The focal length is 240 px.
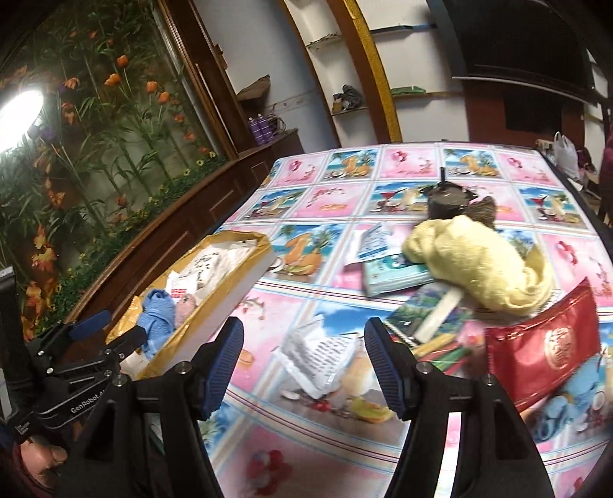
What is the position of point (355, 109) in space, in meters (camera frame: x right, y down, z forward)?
(0.323, -0.942, 1.240)

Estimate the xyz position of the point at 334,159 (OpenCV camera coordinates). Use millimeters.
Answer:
(80, -260, 572)

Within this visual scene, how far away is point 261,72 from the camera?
4.567ft

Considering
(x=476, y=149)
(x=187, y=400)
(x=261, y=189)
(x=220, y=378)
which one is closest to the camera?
(x=187, y=400)

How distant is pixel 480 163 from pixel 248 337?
548 mm

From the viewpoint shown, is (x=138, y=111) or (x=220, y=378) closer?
(x=220, y=378)

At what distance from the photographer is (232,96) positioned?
1.278m

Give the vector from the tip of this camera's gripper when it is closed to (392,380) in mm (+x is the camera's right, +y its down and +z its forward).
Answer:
(31, 7, -57)

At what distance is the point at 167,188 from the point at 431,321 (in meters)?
1.311

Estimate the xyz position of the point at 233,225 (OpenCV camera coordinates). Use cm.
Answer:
(-16.0, -7.8, 51.8)

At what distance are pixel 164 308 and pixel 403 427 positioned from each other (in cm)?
31.2

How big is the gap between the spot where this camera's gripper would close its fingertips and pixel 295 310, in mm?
143

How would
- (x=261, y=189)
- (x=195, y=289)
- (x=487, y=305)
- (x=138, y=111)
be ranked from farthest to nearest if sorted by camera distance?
(x=138, y=111)
(x=261, y=189)
(x=195, y=289)
(x=487, y=305)

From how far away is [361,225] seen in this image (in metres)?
0.350

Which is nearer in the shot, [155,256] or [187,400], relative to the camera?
[187,400]

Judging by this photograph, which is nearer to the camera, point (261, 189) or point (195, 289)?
point (195, 289)

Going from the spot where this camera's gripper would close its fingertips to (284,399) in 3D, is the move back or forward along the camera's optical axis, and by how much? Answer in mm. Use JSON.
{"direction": "forward", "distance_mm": 60}

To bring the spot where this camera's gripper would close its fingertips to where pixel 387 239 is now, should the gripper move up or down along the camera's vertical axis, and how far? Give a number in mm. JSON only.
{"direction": "up", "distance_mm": 60}

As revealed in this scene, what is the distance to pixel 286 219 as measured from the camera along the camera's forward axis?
1.468 ft

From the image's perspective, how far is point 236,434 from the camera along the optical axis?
168mm

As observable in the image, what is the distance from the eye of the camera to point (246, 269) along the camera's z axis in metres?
0.310

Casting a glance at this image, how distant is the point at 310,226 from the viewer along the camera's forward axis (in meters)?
0.399

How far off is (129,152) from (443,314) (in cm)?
135.8

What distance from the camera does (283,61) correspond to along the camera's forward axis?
128.0cm

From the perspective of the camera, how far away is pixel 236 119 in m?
1.394

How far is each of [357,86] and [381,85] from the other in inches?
6.84

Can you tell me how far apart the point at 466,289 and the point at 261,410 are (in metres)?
0.226
